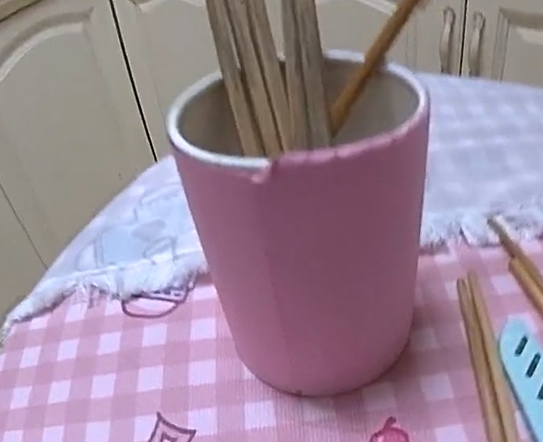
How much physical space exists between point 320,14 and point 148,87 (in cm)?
53.1

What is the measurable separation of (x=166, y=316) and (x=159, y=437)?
0.212 feet

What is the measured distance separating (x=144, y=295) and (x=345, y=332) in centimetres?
12.4

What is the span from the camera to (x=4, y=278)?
1.033 metres

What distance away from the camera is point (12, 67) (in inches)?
36.50

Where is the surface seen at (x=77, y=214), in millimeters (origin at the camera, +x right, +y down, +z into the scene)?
(-488, -35, 1194)

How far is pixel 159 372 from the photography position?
0.693ft

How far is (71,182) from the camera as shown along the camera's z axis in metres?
1.157

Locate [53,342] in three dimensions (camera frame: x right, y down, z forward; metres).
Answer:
(-0.115, 0.056, 0.235)

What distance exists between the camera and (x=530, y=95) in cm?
36.0

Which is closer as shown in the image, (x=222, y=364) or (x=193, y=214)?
(x=193, y=214)

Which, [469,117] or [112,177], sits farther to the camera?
[112,177]

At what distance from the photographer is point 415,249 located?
167 millimetres

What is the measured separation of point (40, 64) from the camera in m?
0.986

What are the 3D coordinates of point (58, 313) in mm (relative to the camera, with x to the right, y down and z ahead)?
(-117, 44, 251)

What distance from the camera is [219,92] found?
0.572ft

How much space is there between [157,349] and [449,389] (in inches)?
5.16

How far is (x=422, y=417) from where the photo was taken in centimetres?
17.4

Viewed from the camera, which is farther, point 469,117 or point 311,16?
point 469,117

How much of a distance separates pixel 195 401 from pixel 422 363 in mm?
97

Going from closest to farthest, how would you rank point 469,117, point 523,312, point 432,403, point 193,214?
point 193,214 < point 432,403 < point 523,312 < point 469,117

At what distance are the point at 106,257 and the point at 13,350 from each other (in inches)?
2.94

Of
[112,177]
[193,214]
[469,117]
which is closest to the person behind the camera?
[193,214]
